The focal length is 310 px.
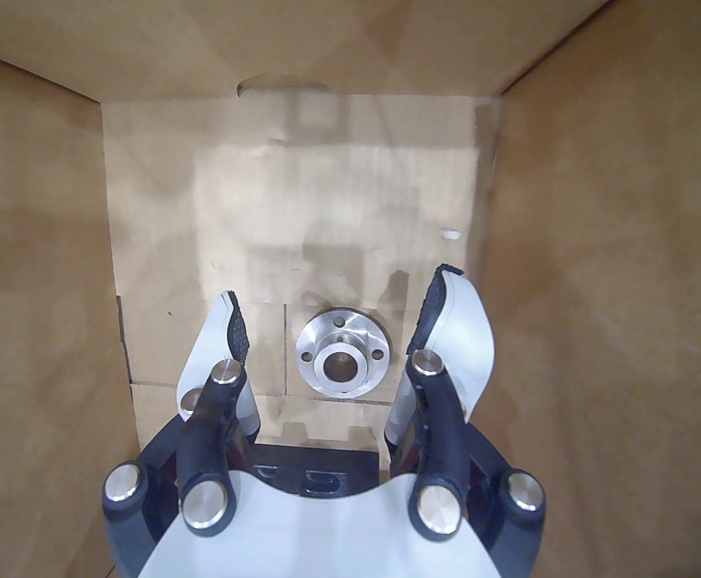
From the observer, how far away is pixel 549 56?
114 millimetres

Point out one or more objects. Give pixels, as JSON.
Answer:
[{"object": "round shiny metal ring", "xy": [341, 362]}]

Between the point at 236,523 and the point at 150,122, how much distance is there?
199 millimetres

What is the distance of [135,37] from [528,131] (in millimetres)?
160

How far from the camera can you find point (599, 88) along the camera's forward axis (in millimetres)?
90

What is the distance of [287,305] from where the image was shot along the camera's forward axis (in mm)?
189

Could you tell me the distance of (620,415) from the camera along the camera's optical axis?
82 millimetres

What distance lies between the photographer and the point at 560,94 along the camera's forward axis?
11.0 cm

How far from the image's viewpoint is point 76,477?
16.2cm

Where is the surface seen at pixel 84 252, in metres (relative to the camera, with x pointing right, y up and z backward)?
(-0.153, 0.019, -0.164)

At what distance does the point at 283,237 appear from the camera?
0.587 feet

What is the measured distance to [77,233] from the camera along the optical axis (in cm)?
15.7

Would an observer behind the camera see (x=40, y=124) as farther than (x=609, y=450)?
Yes

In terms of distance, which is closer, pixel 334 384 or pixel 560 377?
pixel 560 377

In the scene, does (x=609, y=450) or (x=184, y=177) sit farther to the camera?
(x=184, y=177)

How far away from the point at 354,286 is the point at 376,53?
11.5 centimetres

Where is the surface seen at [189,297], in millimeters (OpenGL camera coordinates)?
(-103, -9, -190)
